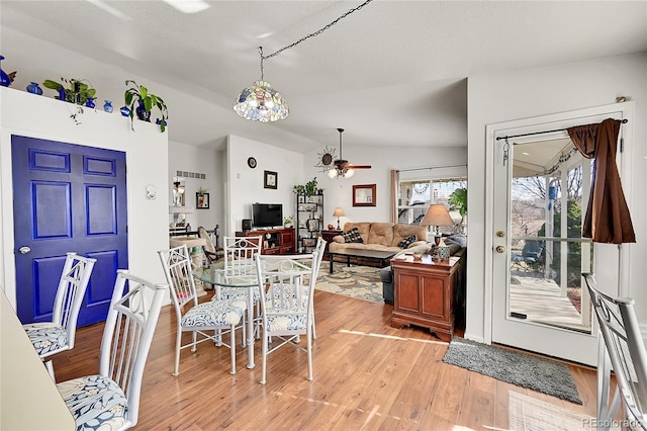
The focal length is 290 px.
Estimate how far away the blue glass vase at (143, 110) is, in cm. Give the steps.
Opposite edges: (142, 101), (142, 120)
Physical size ≈ 23.1 cm
Apparent size = 120 − 101 = 19 px
Distance = focal length × physical size / apparent size = 290 × 23.1 / 19 = 352.6 cm
